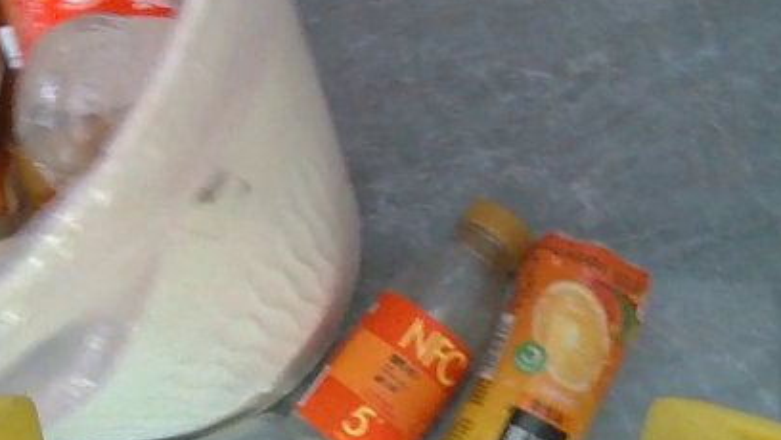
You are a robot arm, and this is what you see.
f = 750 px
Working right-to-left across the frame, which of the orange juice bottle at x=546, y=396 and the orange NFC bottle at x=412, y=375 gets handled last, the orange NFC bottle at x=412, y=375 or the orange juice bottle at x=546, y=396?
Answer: The orange NFC bottle.
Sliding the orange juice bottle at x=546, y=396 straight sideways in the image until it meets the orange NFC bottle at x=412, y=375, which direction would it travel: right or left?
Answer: Left.
